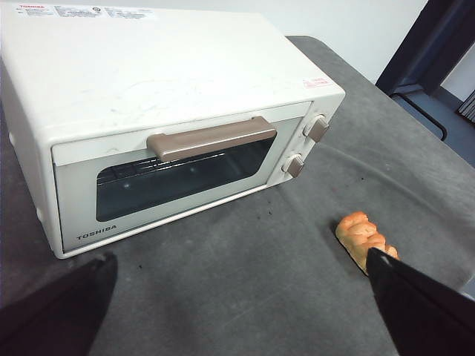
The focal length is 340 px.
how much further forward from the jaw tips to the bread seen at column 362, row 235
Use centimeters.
About 33.6 cm.

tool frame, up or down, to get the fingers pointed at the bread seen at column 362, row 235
Down.

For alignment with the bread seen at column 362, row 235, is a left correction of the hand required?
no

